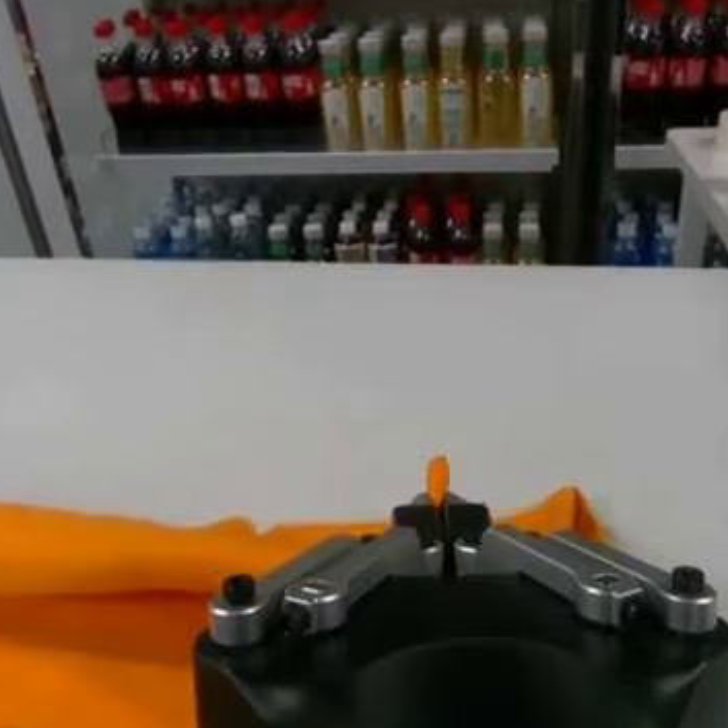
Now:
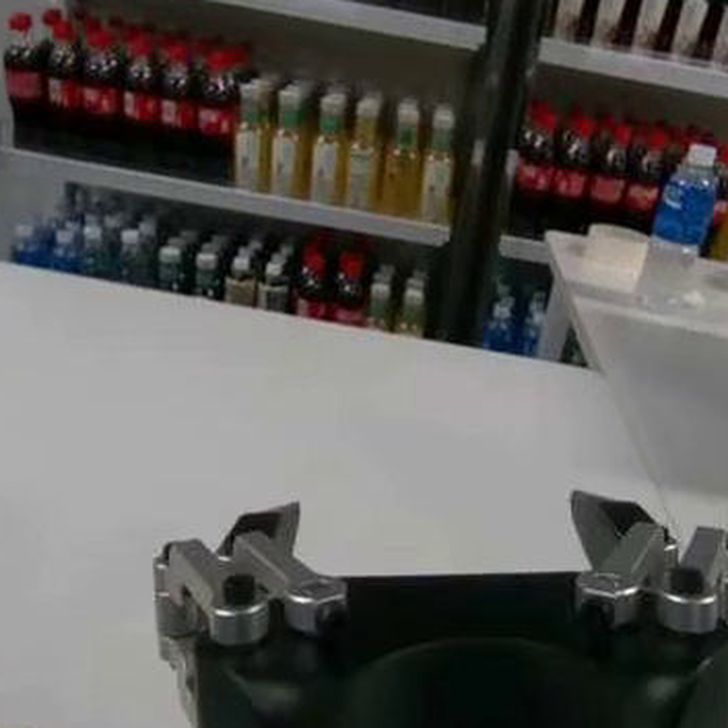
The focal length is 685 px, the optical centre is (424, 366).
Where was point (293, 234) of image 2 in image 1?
[395, 187]
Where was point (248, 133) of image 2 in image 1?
[333, 90]
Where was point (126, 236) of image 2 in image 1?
[234, 220]
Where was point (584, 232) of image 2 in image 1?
[713, 122]
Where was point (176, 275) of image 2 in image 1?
[287, 250]
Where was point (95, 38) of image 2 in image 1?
[173, 28]
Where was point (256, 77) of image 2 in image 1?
[333, 31]
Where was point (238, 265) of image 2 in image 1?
[344, 229]
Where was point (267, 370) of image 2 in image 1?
[386, 324]
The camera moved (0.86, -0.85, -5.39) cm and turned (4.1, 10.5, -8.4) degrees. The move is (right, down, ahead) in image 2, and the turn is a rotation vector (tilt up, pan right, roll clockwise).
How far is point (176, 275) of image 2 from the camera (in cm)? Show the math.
Match in image 1: (287, 250)
Lens distortion: small
Without the rotation = (287, 250) rotated by (-4.1, -10.5, 8.4) degrees = (169, 266)
Parallax in y = 266 - 275 = -9 px, too small to triangulate
Depth ≈ 138.3 cm
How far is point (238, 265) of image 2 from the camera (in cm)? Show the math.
Match in image 1: (344, 229)
Lens distortion: small
Without the rotation = (344, 229) rotated by (-4.1, -10.5, 8.4) degrees = (233, 256)
Parallax in y = 256 - 265 = -9 px, too small to triangulate
Depth ≈ 136.6 cm
